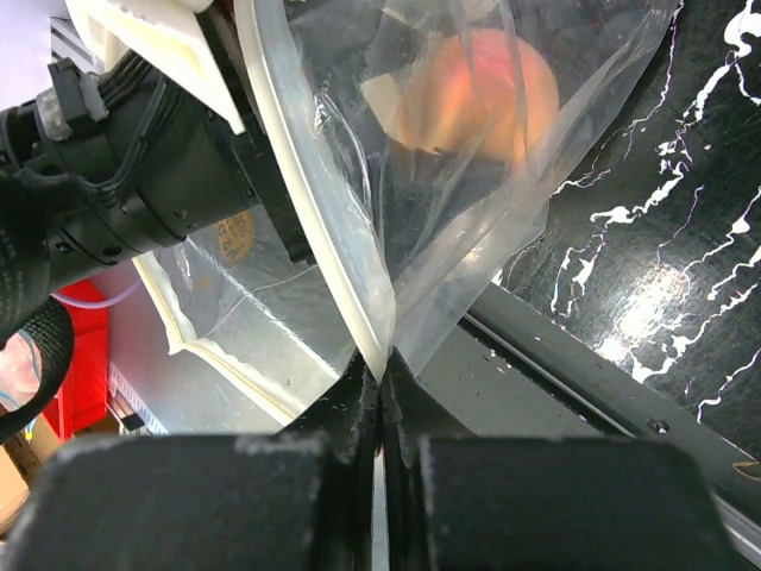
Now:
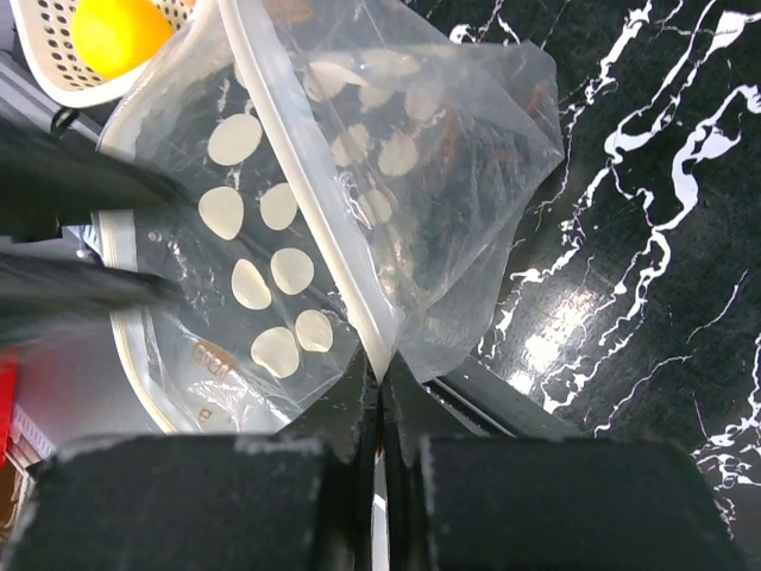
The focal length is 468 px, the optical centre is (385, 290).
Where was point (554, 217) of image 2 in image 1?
[650, 138]
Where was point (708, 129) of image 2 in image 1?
out of view
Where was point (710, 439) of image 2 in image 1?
out of view
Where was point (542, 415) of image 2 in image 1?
[631, 385]
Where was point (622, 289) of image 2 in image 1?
[743, 227]
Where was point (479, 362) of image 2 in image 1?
[552, 321]
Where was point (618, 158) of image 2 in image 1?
[745, 49]
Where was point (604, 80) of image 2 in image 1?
out of view
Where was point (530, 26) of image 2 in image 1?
out of view
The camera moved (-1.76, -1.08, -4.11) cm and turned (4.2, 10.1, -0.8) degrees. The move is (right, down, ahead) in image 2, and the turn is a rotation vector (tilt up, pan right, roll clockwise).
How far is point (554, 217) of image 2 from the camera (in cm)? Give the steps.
In image 1: (650, 138)
Lens distortion: small
Without the rotation = (650, 138) rotated by (-4.2, -10.1, 0.8) degrees = (548, 188)
Parallax in y = 188 - 217 = -29 px
Pixels from centre = 188 - 290 = -102 px
Depth = (focal length × move down - pixels from centre × move ahead) / parallax = (468 × (-1.08) - (-102) × (-4.11)) / (-29) = (-505.44 - 419.22) / (-29) = -924.66 / (-29) = 31.9 cm
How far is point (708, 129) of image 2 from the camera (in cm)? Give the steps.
In image 1: out of view, so can't triangulate
Depth by eye ≈ 26.7 cm
